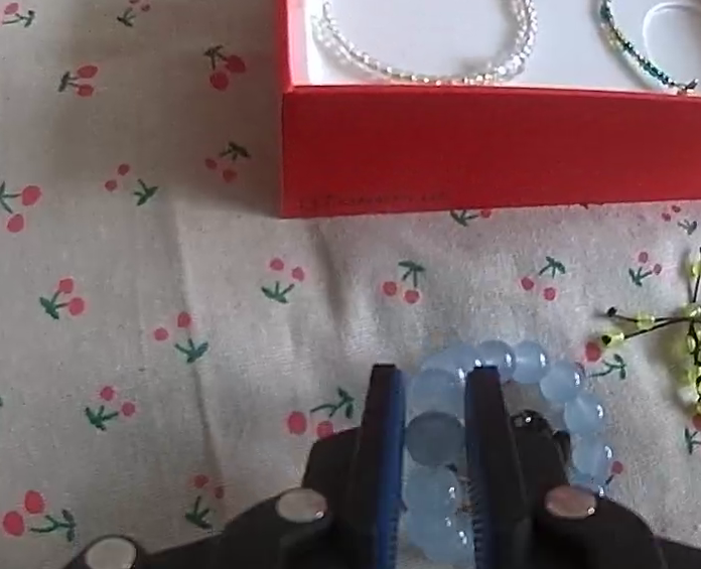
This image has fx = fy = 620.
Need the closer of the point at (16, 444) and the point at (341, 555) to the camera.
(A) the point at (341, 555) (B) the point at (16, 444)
A
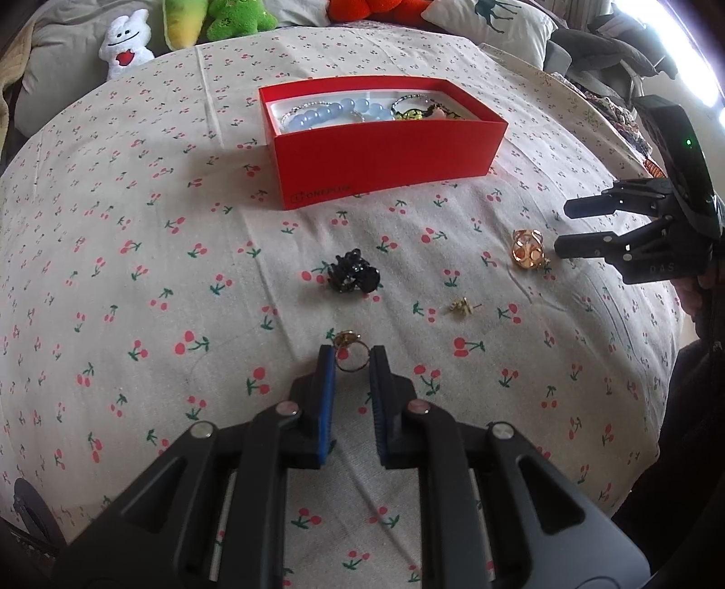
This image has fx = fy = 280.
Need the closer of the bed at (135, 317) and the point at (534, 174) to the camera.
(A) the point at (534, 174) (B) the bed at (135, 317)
B
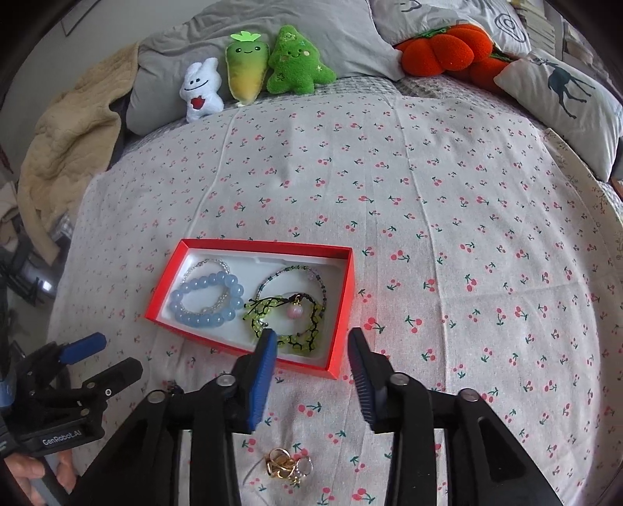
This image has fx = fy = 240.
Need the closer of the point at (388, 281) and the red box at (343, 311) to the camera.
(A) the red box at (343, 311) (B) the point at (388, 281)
A
